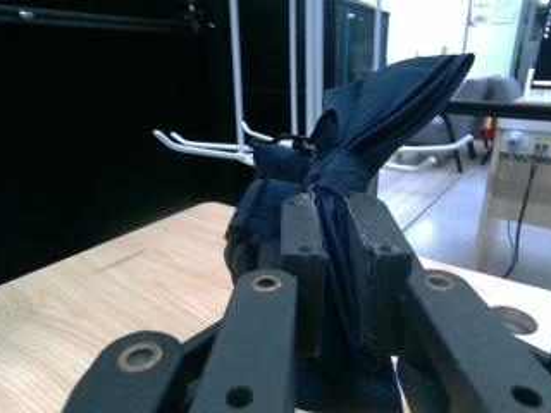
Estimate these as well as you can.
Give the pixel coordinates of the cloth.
(350, 172)
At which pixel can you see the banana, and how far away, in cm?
Not visible
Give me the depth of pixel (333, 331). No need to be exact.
10 centimeters
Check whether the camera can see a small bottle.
No
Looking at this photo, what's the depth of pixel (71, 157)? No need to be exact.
118 centimeters
